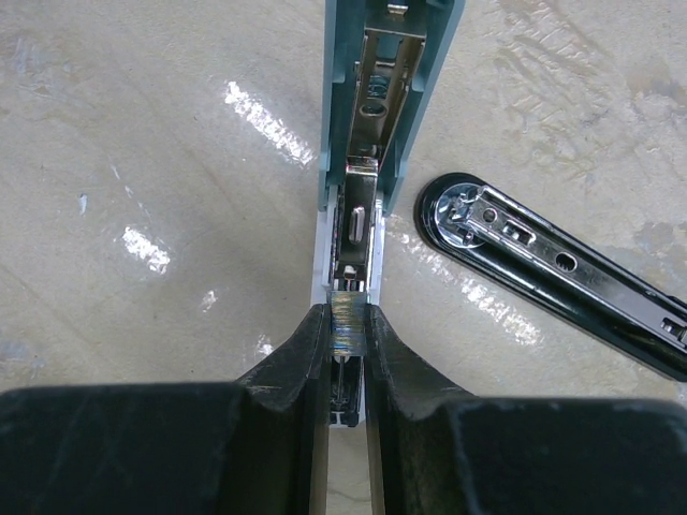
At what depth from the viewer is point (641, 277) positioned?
199 millimetres

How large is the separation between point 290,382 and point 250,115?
140 mm

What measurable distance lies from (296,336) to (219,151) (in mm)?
109

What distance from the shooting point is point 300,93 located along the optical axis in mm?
186

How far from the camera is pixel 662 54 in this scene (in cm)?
19.6

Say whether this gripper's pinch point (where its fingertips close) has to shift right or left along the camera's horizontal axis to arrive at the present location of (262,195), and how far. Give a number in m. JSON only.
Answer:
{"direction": "left", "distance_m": 0.038}

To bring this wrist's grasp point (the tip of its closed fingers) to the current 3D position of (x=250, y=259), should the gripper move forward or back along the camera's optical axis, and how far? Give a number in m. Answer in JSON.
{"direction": "forward", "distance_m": 0.037}

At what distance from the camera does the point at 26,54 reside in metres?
0.18

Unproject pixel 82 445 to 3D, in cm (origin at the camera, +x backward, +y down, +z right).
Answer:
(-3.1, 1.3, -2.0)

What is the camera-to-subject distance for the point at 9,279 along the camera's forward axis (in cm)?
18.0

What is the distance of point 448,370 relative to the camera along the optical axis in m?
0.19

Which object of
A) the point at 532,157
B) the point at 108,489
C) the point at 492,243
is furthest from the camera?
the point at 532,157

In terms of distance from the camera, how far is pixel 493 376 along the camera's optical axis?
0.20 metres

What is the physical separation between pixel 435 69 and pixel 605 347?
0.17m

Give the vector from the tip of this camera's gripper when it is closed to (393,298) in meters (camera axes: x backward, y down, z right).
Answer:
(-0.042, -0.002, 0.020)

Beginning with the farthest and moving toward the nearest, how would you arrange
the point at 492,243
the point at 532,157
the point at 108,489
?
the point at 532,157 > the point at 492,243 > the point at 108,489

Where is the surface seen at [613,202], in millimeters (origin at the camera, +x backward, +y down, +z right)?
(-197, -29, 123)

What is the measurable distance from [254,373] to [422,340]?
0.391ft

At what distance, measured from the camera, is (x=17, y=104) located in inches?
7.03

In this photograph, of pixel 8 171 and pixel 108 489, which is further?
pixel 8 171

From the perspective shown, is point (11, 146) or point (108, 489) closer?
point (108, 489)

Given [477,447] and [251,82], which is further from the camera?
[251,82]

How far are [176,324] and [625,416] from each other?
0.600ft

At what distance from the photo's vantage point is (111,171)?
182 mm

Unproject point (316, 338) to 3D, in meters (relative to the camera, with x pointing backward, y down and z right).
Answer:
(-0.109, 0.019, -0.009)

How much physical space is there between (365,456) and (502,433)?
0.584 feet

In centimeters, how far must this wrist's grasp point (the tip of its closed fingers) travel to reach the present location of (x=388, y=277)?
4.7
